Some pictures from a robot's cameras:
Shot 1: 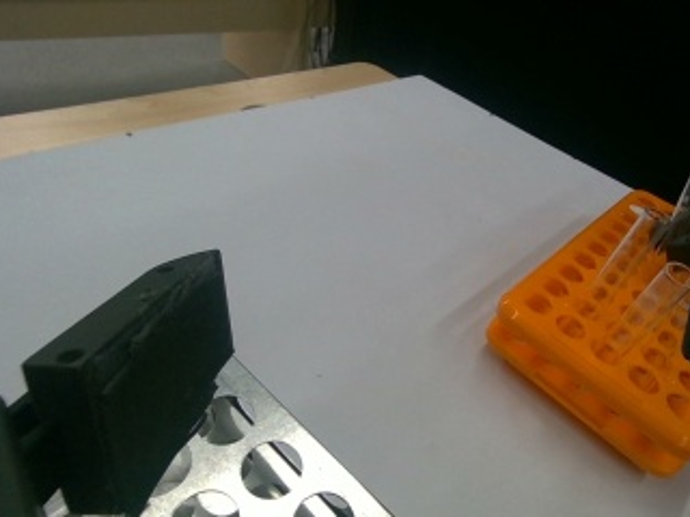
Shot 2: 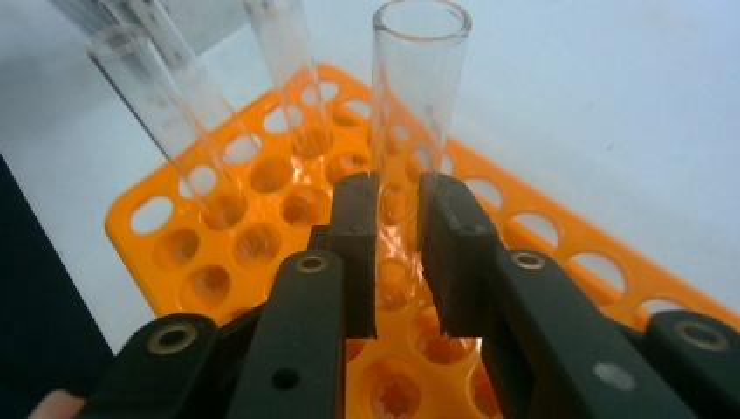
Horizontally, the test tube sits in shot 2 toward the left.
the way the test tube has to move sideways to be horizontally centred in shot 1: left.
